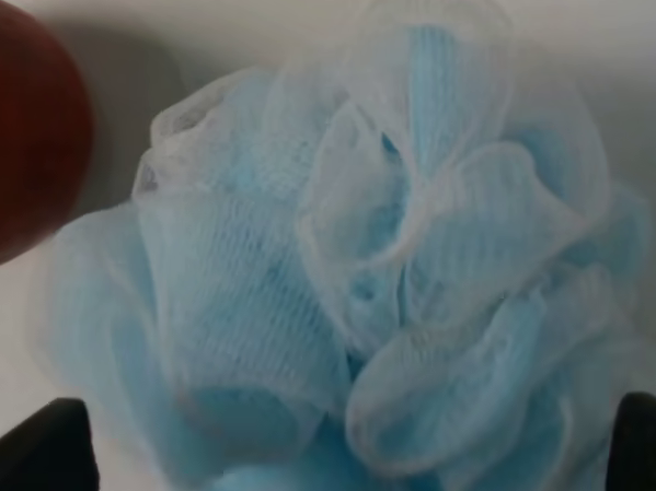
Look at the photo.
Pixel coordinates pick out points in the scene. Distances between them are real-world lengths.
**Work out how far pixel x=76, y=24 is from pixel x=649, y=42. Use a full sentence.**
Pixel x=76, y=24 and pixel x=649, y=42 are 7.3 inches apart.

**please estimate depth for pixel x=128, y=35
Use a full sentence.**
Measured from the camera, pixel x=128, y=35 is 8.5 inches away.

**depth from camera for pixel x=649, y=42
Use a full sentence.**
Seen from the camera, pixel x=649, y=42 lies at a depth of 8.6 inches.

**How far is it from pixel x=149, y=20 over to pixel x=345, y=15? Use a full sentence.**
The segment joining pixel x=149, y=20 and pixel x=345, y=15 has a length of 2.5 inches.

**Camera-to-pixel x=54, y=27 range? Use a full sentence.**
The range from the camera to pixel x=54, y=27 is 8.5 inches.

